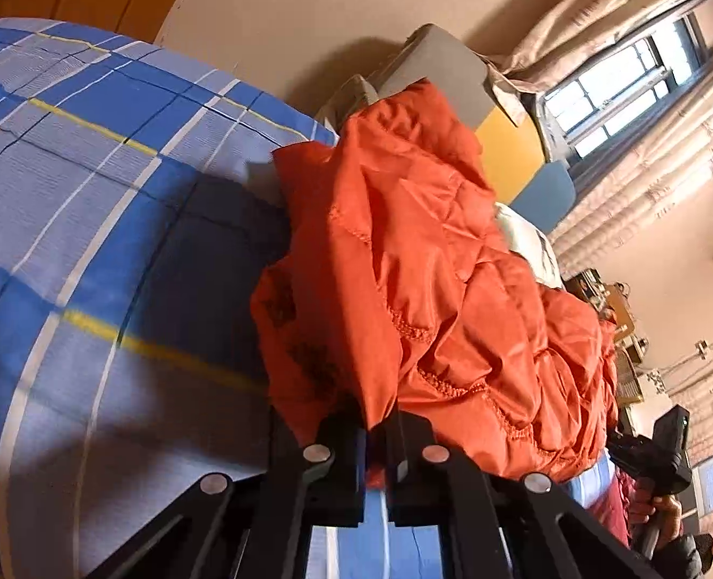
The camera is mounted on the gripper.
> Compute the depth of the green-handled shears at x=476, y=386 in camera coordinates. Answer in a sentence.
I don't see the green-handled shears anywhere in the frame.
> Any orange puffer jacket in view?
Yes
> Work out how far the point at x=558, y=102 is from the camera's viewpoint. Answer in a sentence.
Relative to the camera, the point at x=558, y=102 sits at a depth of 141.0 centimeters.
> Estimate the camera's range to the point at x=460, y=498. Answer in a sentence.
Measured from the camera, the point at x=460, y=498 is 5.5 centimeters away.
